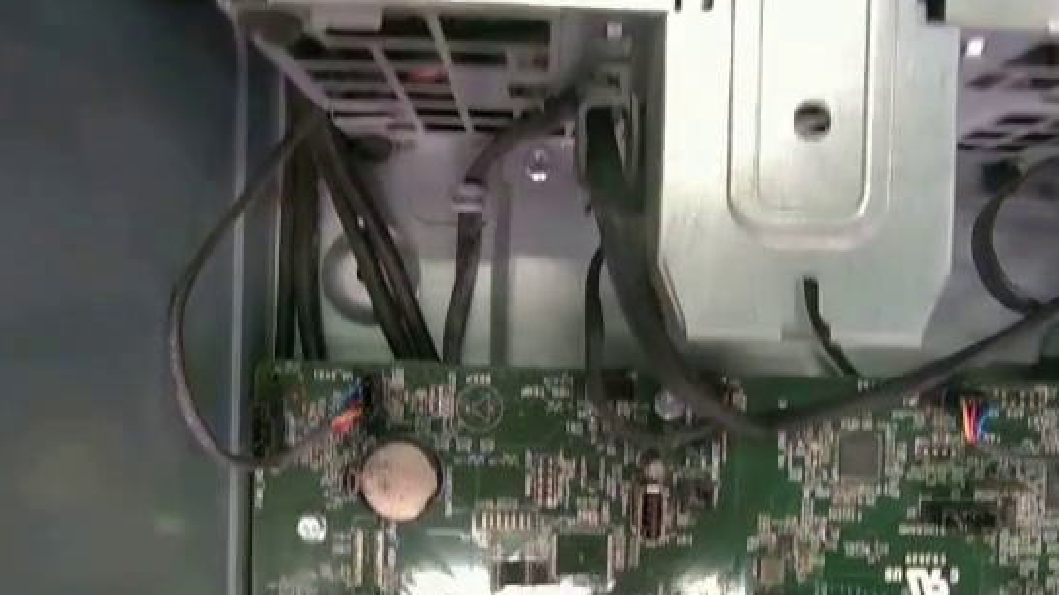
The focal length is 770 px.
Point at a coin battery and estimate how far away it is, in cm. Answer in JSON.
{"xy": [398, 480], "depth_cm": 20.1}
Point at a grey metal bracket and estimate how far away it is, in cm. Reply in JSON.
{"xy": [804, 125], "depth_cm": 12.6}
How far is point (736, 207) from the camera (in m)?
0.124
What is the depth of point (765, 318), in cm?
12.5
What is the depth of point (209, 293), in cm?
18.3
